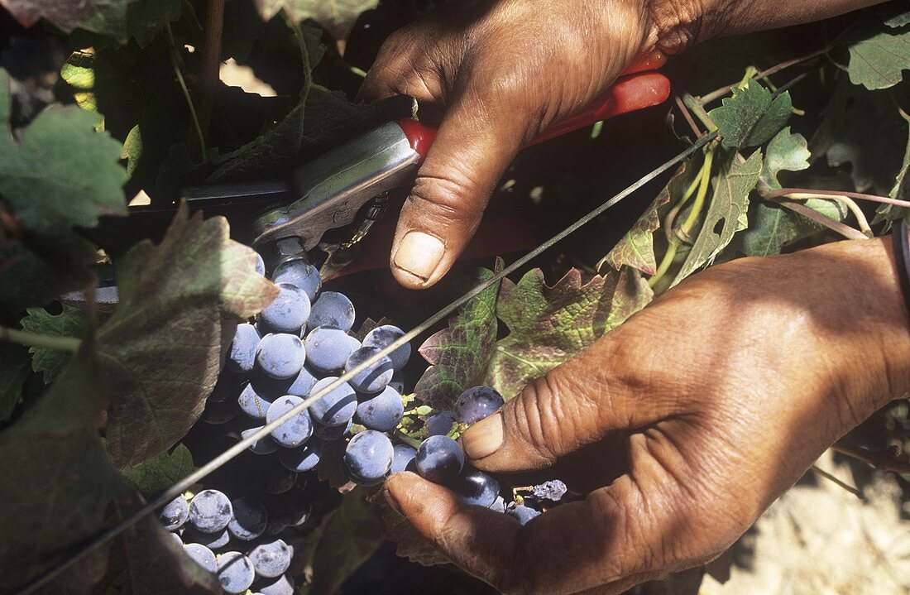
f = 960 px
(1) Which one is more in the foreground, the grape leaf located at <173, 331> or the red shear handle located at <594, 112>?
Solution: the grape leaf
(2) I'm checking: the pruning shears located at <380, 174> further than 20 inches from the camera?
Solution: nope
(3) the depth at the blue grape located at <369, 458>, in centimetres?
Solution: approx. 30.4 centimetres
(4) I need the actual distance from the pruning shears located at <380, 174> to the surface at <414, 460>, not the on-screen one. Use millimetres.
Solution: approx. 96 millimetres
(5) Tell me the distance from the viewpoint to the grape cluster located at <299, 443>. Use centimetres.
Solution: approx. 29.9 centimetres
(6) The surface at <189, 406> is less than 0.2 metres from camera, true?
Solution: nope
